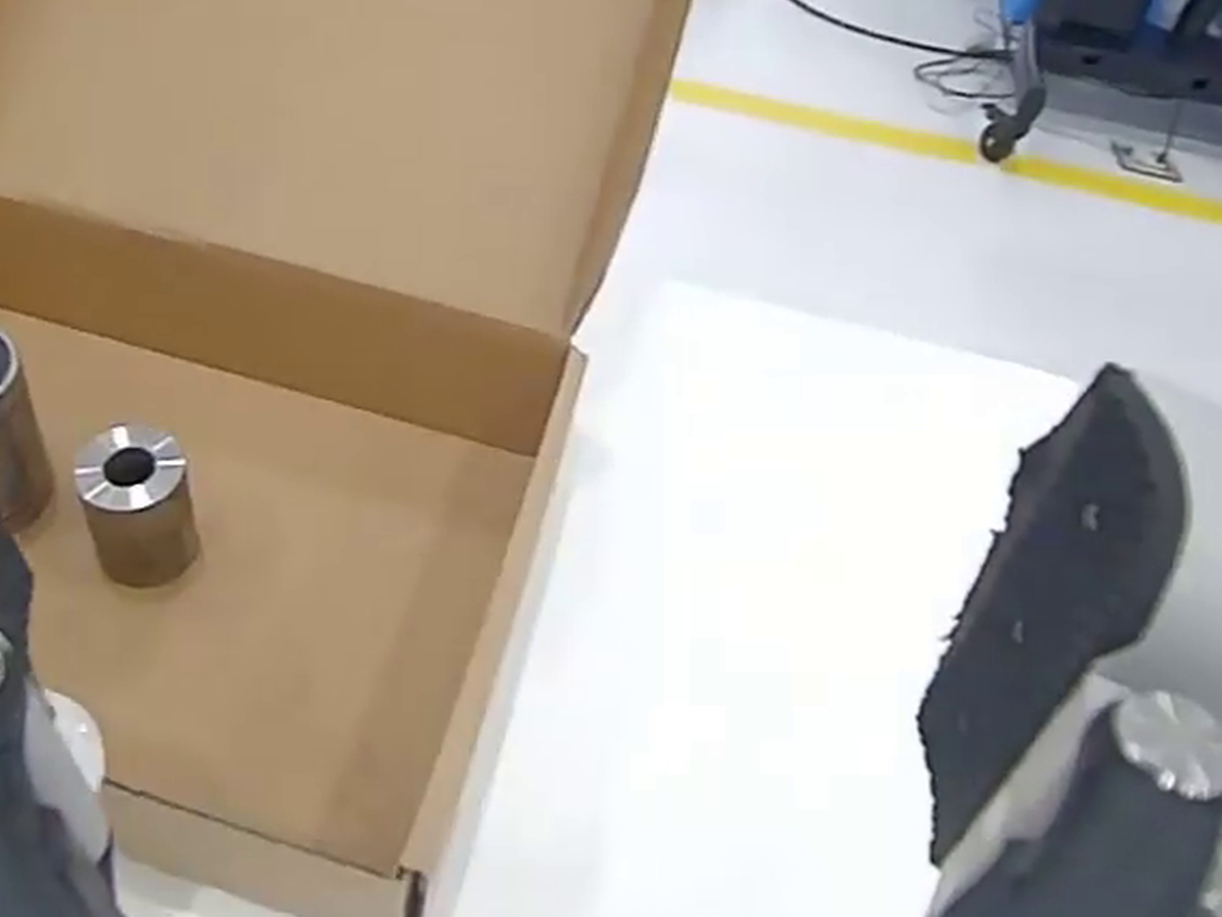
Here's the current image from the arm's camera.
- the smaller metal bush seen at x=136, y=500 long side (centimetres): 6
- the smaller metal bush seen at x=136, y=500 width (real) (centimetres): 4
